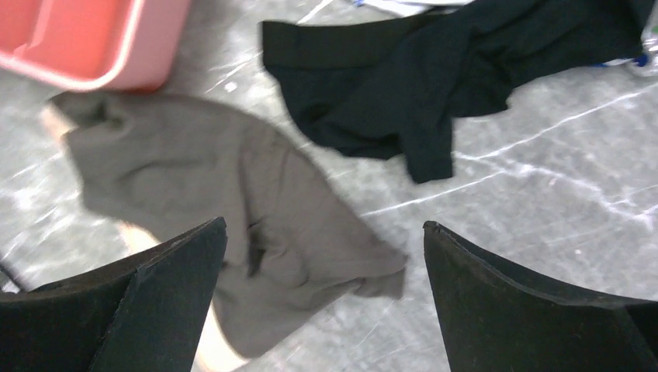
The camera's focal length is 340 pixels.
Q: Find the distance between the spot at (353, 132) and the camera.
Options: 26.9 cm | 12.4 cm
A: 26.9 cm
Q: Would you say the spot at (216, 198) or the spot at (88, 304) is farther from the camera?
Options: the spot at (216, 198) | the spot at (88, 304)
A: the spot at (216, 198)
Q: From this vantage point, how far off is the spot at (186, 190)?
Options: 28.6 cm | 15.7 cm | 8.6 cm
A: 28.6 cm
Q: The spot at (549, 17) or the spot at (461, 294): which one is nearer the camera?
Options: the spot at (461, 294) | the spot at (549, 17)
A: the spot at (461, 294)
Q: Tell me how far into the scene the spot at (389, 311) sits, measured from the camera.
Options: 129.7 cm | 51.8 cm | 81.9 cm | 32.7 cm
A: 32.7 cm
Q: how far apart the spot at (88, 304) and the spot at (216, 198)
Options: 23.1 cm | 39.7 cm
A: 23.1 cm
